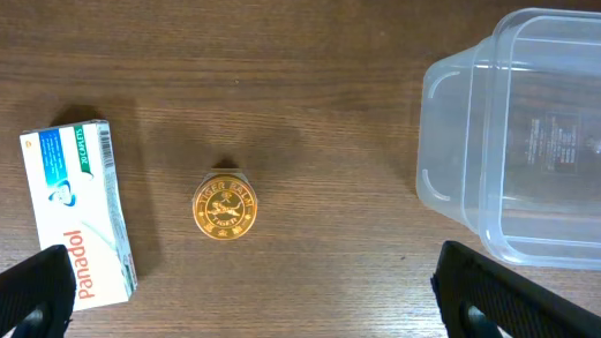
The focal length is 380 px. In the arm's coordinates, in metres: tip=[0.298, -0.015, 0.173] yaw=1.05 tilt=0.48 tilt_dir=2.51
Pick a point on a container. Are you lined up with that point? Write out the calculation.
Container: at (523, 170)
Where the gripper would land: (244, 191)
Error right in the image ≈ 0.223 m
Error up in the image ≈ 0.010 m
Image right, in the arm's axes = (cos(yaw), sin(yaw)) = (cos(1.05), sin(1.05)) = (0.498, 0.867)
Image up, in the arm's axes = (-sin(yaw), cos(yaw)) = (-0.867, 0.498)
Move = error right × image right + error up × image up = 0.223 × (0.498, 0.867) + 0.010 × (-0.867, 0.498) = (0.102, 0.198) m
Goal = tip + move = (0.298, -0.015) + (0.102, 0.198) = (0.400, 0.183) m
Distance to move = √(0.102² + 0.198²) = 0.223 m
Lined up (within 0.02 m)? 0.223 ≥ 0.02, so no
